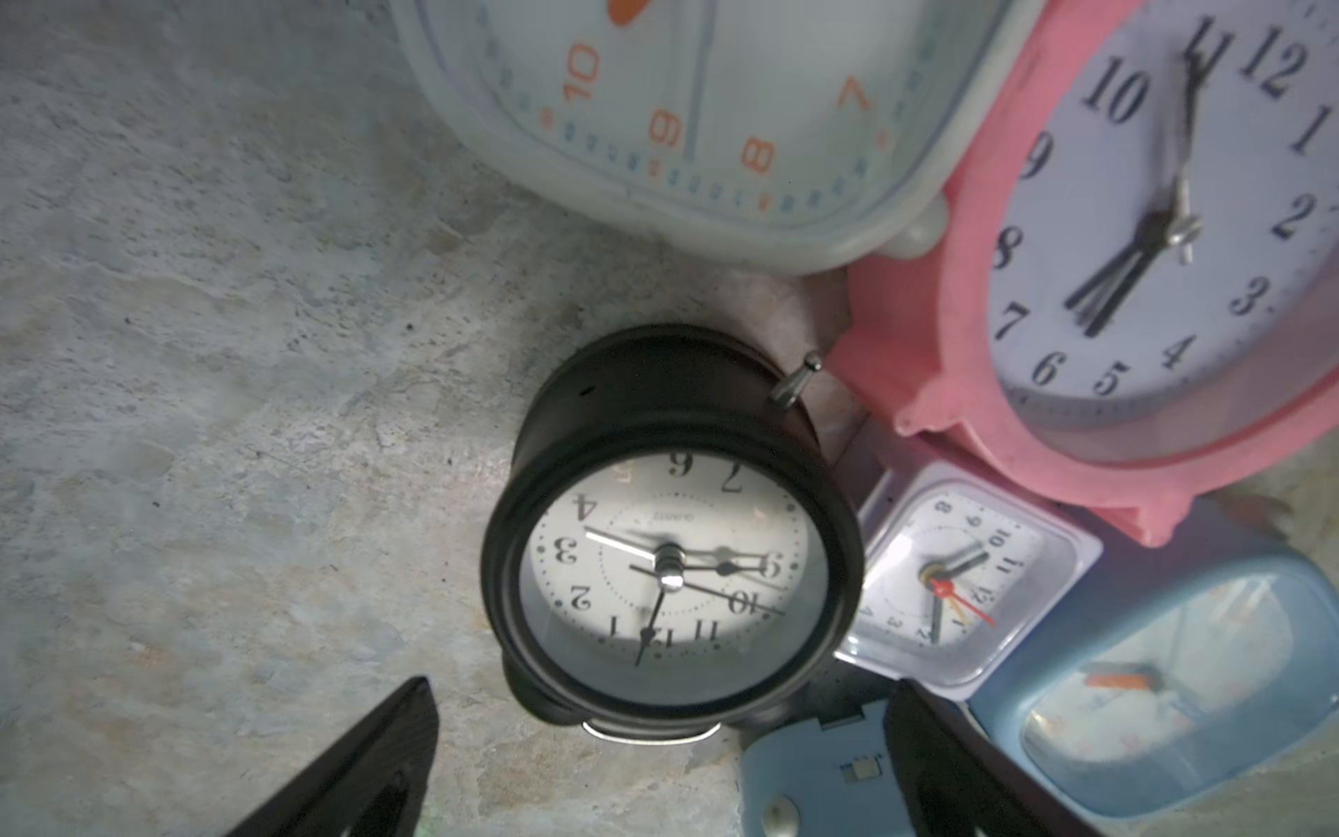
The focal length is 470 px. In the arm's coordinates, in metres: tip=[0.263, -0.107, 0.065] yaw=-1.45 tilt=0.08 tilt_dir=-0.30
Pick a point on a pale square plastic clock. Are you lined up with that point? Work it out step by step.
Pale square plastic clock: at (688, 86)
Where the gripper would land: (658, 611)
Error right in the picture: about 0.006 m
Error up in the picture: about 0.102 m
Picture right, in the arm's axes = (cos(yaw), sin(yaw)) = (cos(-1.45), sin(-1.45)) = (0.121, -0.993)
Picture up, in the arm's axes = (-sin(yaw), cos(yaw)) = (0.993, 0.121)
Move = error right * picture right + error up * picture up = 0.006 * (0.121, -0.993) + 0.102 * (0.993, 0.121) = (0.102, 0.006) m
Goal = tip + move = (0.263, -0.107) + (0.102, 0.006) = (0.365, -0.101) m
Length of the move = sqrt(0.102^2 + 0.006^2) = 0.102 m
Lined up (within 0.02 m)? 0.102 >= 0.02, so no
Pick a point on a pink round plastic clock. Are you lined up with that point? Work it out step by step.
Pink round plastic clock: at (1158, 238)
Where the gripper would land: (658, 611)
Error right in the picture: about 0.105 m
Error up in the picture: about 0.078 m
Picture right, in the arm's axes = (cos(yaw), sin(yaw)) = (cos(-1.45), sin(-1.45)) = (0.121, -0.993)
Picture up, in the arm's axes = (-sin(yaw), cos(yaw)) = (0.993, 0.121)
Move = error right * picture right + error up * picture up = 0.105 * (0.121, -0.993) + 0.078 * (0.993, 0.121) = (0.090, -0.095) m
Goal = tip + move = (0.263, -0.107) + (0.090, -0.095) = (0.353, -0.202) m
Length of the move = sqrt(0.090^2 + (-0.095)^2) = 0.131 m
Lined up (within 0.02 m)? 0.131 >= 0.02, so no
